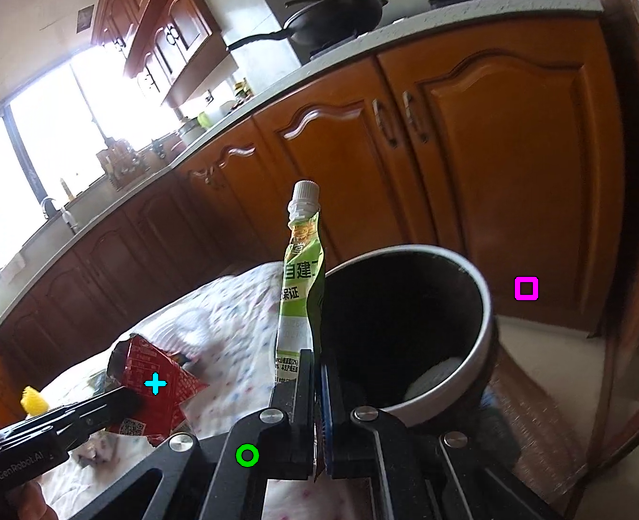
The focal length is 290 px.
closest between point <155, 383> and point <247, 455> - point <247, 455>
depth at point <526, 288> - 0.55 meters
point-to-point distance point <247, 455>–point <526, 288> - 0.69 meters
